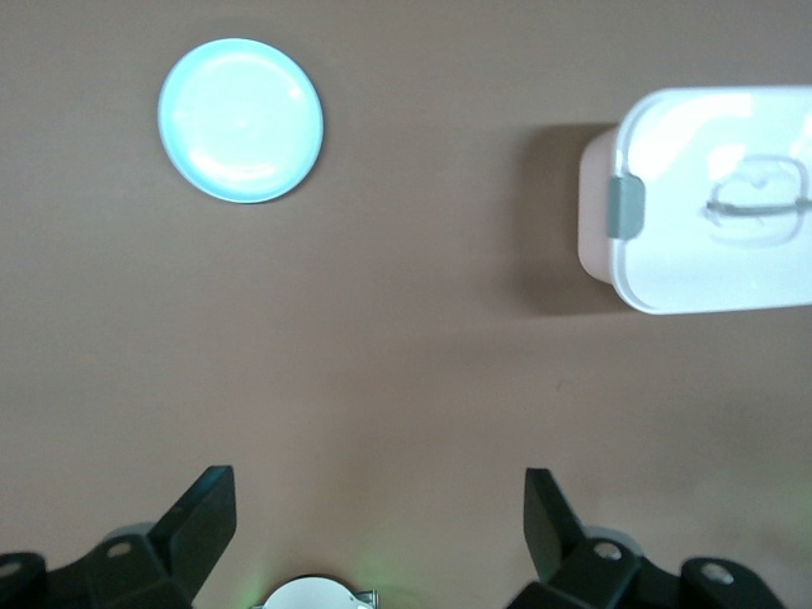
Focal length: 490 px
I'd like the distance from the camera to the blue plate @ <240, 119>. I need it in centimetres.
It's about 58.7 cm away.
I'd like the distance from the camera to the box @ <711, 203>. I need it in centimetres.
It's about 53.1 cm away.
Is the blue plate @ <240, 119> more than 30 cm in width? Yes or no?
no
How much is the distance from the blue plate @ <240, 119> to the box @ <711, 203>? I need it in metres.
My estimate is 0.546 m.
